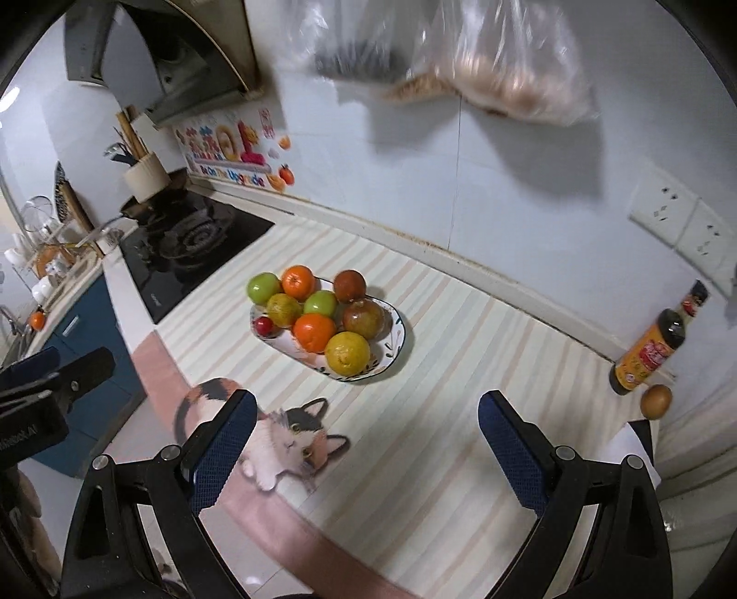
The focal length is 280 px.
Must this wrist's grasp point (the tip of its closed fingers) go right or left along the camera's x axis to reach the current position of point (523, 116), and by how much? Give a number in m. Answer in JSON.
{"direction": "right", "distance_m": 0.150}

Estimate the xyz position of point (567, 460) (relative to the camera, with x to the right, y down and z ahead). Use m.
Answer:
(0.062, 0.045, 0.062)

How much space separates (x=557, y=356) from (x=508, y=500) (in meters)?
0.251

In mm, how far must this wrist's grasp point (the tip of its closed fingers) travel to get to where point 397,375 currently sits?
296

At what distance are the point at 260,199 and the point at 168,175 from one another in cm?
44.8

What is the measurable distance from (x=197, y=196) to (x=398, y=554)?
4.038 feet

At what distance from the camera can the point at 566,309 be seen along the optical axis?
40.7 centimetres

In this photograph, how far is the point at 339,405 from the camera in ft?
1.292

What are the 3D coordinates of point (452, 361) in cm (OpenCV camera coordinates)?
(13.2, 7.4, 42.1)

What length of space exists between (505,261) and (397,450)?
1.137 ft

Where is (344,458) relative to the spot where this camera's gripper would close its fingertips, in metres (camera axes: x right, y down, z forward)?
(-0.031, 0.156, 0.215)

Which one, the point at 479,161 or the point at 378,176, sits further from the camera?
the point at 378,176

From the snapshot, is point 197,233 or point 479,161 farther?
point 197,233

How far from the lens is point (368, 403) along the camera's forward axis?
0.392m

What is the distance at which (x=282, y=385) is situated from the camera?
419 millimetres

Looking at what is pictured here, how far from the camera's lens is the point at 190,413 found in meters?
0.392

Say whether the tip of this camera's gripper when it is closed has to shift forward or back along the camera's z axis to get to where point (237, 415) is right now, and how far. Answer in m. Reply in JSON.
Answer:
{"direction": "back", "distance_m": 0.032}

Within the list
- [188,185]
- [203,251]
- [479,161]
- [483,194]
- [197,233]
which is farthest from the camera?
[188,185]

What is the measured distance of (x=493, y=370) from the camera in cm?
40.3

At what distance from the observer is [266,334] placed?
1.470ft

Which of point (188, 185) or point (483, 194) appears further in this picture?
point (188, 185)

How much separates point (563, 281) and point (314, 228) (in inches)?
21.70

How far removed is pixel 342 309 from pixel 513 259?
30.1cm

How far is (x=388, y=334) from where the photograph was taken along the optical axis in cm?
44.6

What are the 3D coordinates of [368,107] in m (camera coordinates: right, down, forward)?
(0.003, -0.340, 0.382)

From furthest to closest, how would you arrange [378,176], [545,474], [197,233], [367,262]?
[197,233] > [367,262] > [378,176] > [545,474]

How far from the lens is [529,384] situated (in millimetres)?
380
